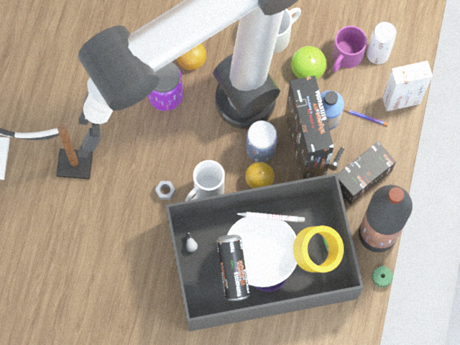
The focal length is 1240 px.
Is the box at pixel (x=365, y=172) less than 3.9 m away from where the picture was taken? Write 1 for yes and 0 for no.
1

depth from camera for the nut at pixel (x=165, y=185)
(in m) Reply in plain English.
The distance between the lens and the nut at pixel (x=165, y=185) is 2.81 m.

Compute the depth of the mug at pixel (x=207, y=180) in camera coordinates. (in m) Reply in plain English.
The mug at pixel (x=207, y=180) has a depth from the camera of 2.82 m.

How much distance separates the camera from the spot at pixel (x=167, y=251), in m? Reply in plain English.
In camera coordinates, the spot at pixel (x=167, y=251) has a depth of 2.77 m.

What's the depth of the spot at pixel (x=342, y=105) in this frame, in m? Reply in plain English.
The spot at pixel (x=342, y=105) appears at a camera distance of 2.78 m.

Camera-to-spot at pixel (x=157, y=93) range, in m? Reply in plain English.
As far as I can tell, the spot at pixel (x=157, y=93) is 2.77 m from the camera.

